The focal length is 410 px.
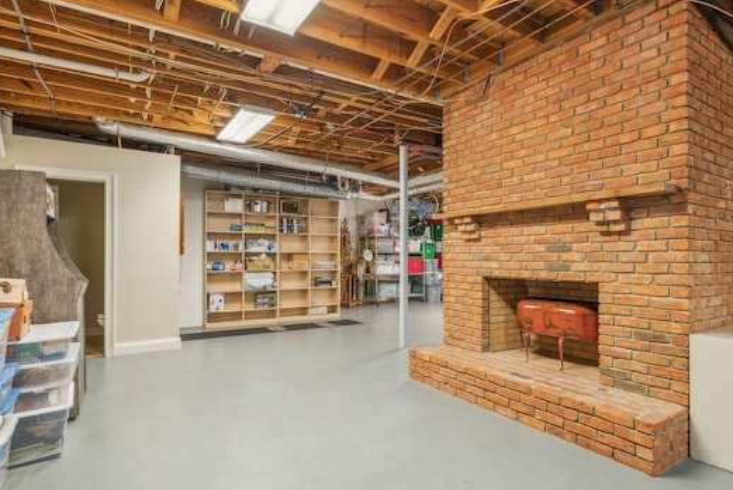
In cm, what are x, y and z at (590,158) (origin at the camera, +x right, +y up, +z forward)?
(165, 63, 303)

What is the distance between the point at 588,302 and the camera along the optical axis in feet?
11.6

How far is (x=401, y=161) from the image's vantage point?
5.52 m

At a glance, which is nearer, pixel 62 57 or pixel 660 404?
pixel 660 404

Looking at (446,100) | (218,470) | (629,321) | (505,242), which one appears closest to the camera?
(218,470)

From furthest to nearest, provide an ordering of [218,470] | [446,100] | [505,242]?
[446,100]
[505,242]
[218,470]

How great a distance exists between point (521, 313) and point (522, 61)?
2162 millimetres

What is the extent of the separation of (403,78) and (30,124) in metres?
5.27

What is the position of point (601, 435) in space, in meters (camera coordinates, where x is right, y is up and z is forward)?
(1.43, -1.16, 2.47)

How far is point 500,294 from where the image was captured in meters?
3.98

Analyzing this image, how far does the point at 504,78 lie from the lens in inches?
147

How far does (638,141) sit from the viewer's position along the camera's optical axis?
109 inches

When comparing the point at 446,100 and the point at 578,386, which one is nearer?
the point at 578,386

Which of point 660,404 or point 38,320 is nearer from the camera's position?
point 660,404

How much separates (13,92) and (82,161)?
0.91 metres

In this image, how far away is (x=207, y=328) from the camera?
23.2 ft

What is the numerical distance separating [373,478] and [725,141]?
3.23m

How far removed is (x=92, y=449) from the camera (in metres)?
2.60

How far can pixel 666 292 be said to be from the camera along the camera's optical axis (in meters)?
2.59

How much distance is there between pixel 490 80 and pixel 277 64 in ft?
6.40

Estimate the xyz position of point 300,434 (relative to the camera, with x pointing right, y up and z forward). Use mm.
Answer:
(-449, -1294, 2811)

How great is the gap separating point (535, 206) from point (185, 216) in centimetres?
611

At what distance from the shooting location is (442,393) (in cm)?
362
